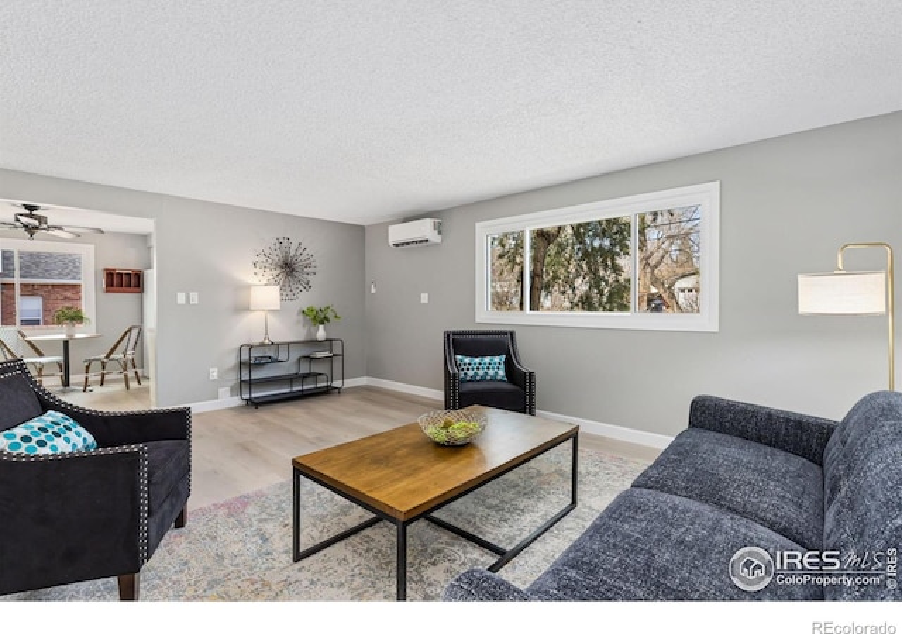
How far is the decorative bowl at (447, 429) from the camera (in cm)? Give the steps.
Edge pixels: (418, 424), (485, 419)
Physical size: about 34.8 cm
Size in the image = sqrt((485 - 418)^2 + (424 - 419)^2) = 67 px
Focal length: about 420 px
Distance = focal length * physical size / size in the image = 420 * 34.8 / 67 = 218.1 cm
